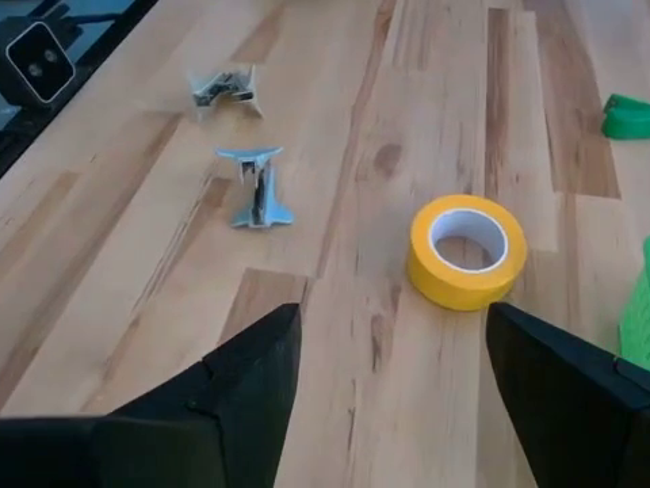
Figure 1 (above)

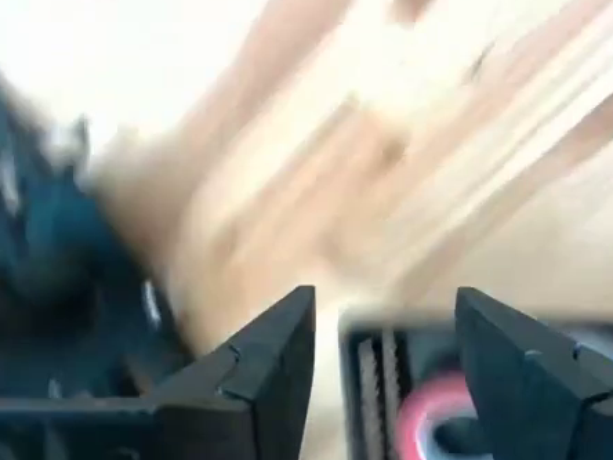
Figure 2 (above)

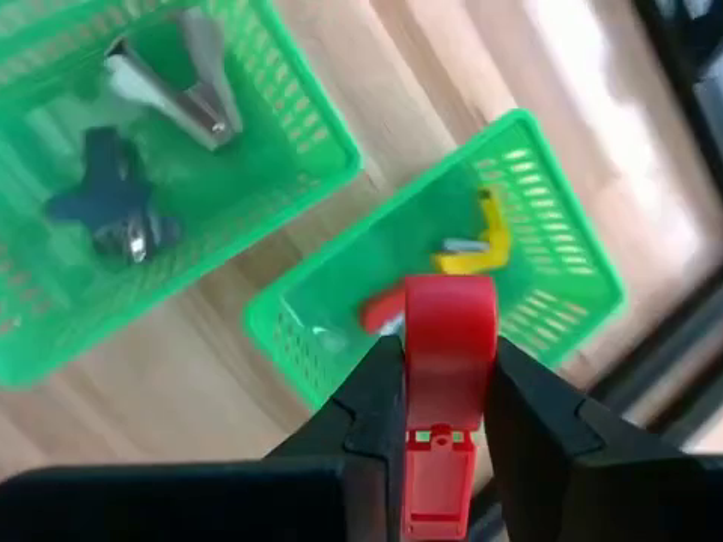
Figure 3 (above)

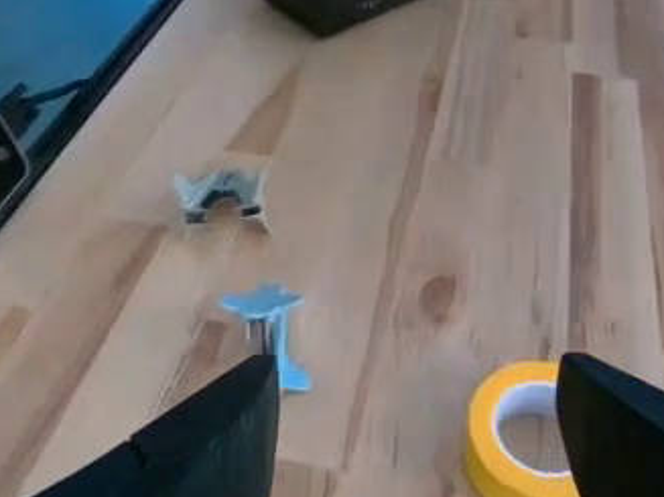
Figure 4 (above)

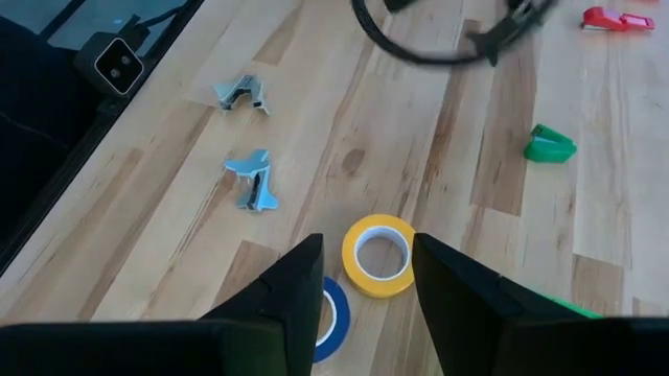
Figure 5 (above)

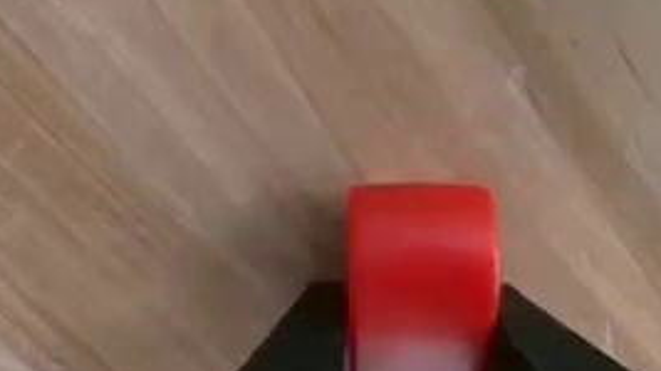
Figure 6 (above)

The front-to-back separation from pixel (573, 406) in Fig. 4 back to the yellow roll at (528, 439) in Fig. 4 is 185 millimetres.
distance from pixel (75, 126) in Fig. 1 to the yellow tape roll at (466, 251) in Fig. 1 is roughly 294 millimetres
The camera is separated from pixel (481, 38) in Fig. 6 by 104 millimetres.
